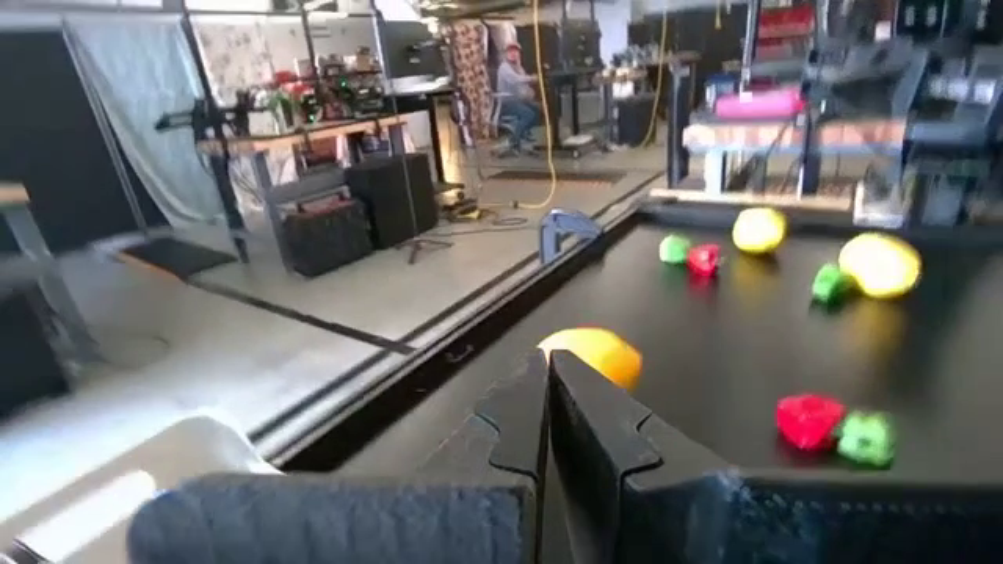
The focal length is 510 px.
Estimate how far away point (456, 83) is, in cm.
454.1
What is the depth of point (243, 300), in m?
2.94
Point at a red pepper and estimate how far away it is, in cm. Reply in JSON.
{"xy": [706, 253], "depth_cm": 56.6}
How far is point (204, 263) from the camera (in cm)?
366.7
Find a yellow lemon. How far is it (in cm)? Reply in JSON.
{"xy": [593, 343], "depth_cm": 35.4}
